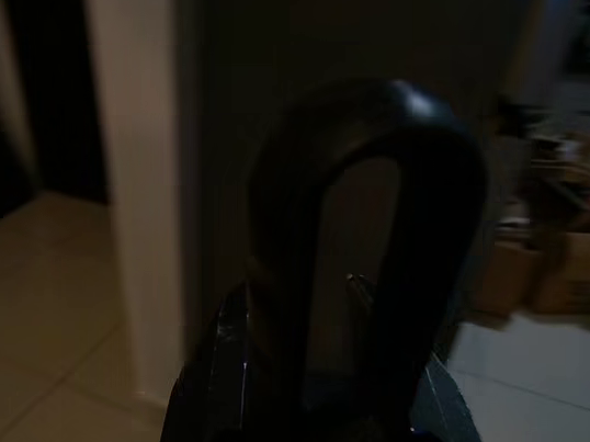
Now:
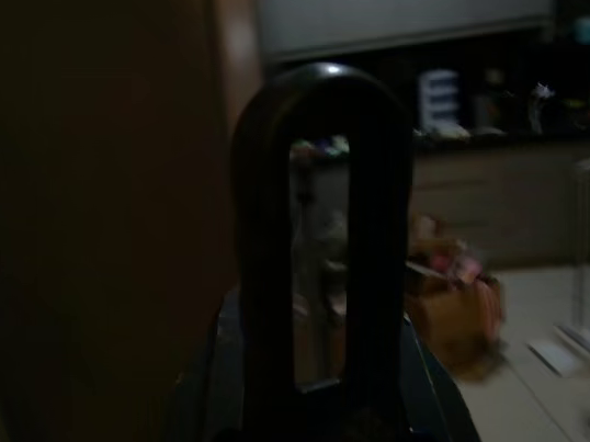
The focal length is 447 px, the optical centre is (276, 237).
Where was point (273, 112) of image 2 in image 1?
on the gripper
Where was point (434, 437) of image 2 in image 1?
on the gripper
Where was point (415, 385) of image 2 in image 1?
on the gripper
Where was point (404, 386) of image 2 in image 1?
on the gripper
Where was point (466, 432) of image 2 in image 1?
on the gripper
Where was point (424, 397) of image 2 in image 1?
on the gripper
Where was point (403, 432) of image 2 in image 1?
on the gripper
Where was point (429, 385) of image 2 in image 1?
on the gripper
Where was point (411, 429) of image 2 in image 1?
on the gripper
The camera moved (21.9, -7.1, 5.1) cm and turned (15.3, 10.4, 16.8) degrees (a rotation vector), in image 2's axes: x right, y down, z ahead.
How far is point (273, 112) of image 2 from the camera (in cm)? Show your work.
Same point in image 1: it moves with the camera, so can't triangulate
Depth ≈ 6.6 cm
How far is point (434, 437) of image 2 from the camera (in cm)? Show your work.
Same point in image 1: it moves with the camera, so can't triangulate
Depth ≈ 6.8 cm
